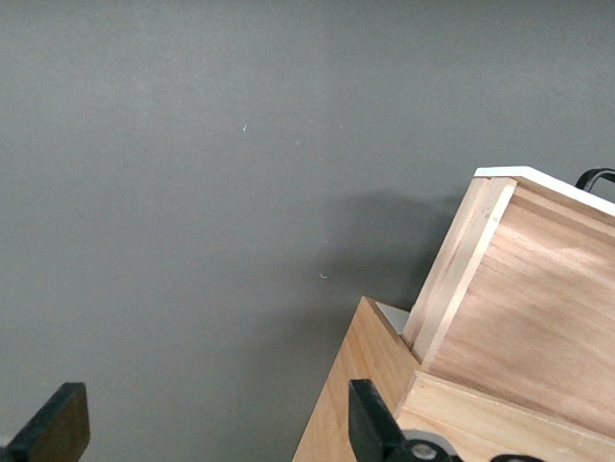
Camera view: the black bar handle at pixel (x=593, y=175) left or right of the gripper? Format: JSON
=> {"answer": "right"}
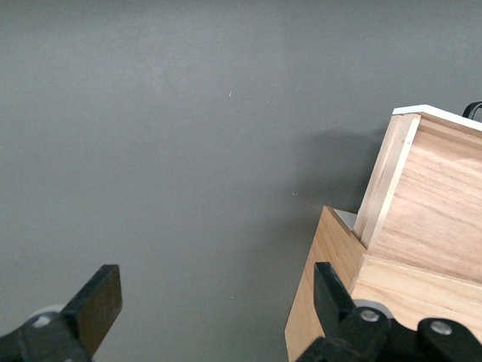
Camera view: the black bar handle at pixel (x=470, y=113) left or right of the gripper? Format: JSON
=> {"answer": "right"}
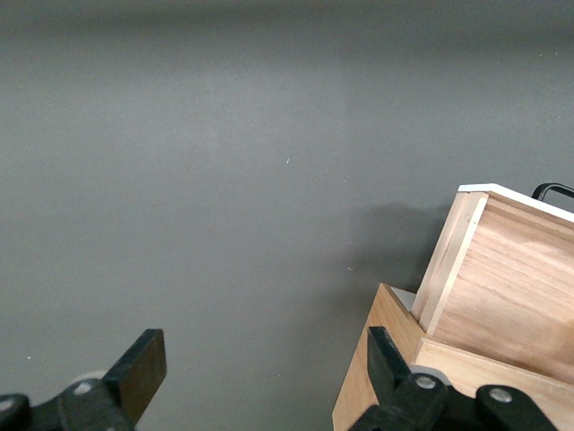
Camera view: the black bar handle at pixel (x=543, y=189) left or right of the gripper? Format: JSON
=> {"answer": "right"}
